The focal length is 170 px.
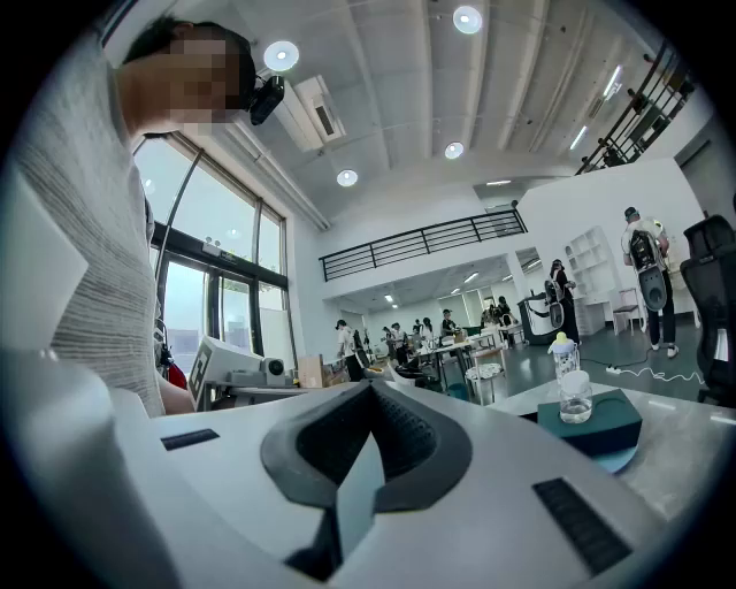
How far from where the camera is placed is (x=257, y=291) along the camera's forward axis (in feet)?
9.322

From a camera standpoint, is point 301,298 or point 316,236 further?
point 316,236

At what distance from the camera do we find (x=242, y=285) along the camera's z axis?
103.43 inches

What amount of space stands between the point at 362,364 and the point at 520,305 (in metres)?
3.839

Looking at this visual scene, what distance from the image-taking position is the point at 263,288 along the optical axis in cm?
315.0

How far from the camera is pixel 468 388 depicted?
6.275 ft

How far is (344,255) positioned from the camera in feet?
15.184

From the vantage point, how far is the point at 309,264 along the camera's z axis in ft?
13.946

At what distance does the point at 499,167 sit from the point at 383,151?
3688 millimetres

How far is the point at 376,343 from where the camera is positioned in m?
5.572

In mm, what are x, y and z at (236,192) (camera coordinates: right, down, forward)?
(-2754, -2067, 2716)

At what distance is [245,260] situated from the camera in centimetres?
267.4

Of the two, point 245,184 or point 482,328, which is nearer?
point 245,184

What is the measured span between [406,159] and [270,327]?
556.3cm

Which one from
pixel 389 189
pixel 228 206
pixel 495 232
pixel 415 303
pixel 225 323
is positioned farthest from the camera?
pixel 415 303

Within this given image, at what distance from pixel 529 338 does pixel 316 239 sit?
602.1 cm

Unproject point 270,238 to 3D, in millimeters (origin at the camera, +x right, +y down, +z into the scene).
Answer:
(-2316, -1273, 3581)

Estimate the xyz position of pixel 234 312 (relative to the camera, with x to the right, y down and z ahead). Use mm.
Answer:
(-2223, 299, 2378)

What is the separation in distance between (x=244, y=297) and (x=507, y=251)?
5904 millimetres

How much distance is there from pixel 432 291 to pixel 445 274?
3.360ft

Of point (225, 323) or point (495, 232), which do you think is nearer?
point (225, 323)

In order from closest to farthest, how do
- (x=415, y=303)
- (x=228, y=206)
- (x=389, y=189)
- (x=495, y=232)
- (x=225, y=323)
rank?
(x=225, y=323), (x=228, y=206), (x=495, y=232), (x=389, y=189), (x=415, y=303)

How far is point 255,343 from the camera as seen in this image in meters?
2.547
